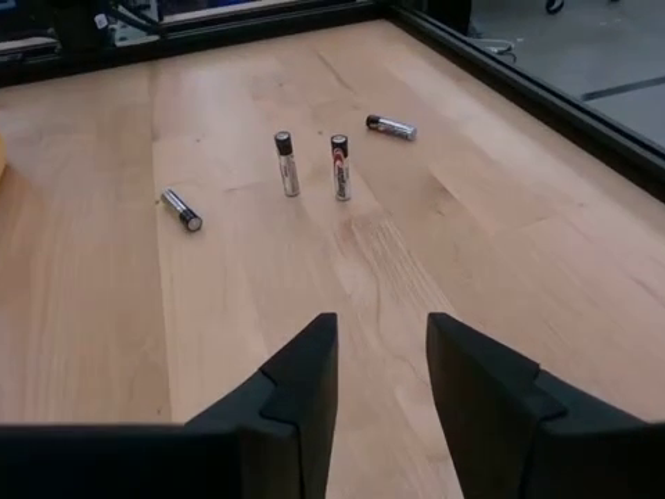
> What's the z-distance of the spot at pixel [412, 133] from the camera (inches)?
Relative to the camera, the spot at pixel [412, 133] sits at a depth of 13.5 in.
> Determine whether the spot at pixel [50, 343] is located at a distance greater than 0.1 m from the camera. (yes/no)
yes
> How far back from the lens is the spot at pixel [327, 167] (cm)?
Measured from the camera, the spot at pixel [327, 167] is 32.8 cm away.
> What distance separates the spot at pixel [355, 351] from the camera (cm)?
The camera sees the spot at pixel [355, 351] at a depth of 20.8 cm.
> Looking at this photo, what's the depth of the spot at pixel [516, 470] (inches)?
The camera sees the spot at pixel [516, 470] at a depth of 2.4 in.
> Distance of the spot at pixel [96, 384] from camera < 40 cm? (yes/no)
yes
